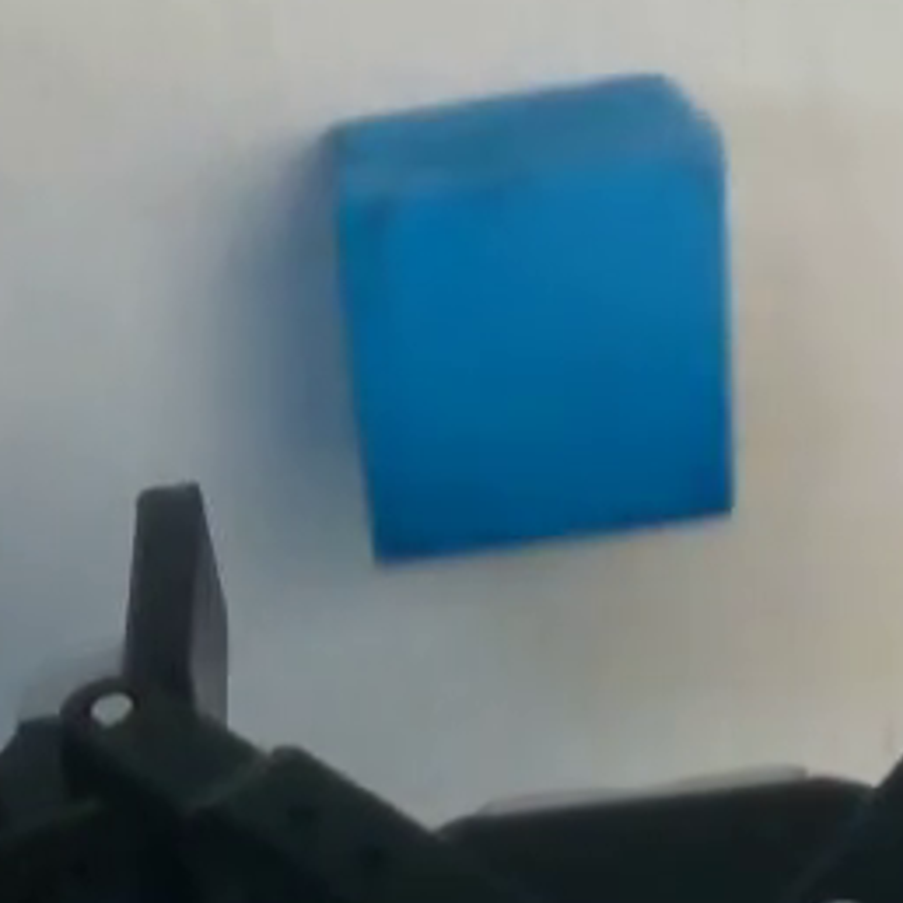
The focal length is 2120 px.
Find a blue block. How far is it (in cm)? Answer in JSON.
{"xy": [540, 313], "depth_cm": 27.5}
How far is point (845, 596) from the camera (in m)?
0.345
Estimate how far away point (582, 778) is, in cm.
35.9
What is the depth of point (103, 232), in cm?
32.0
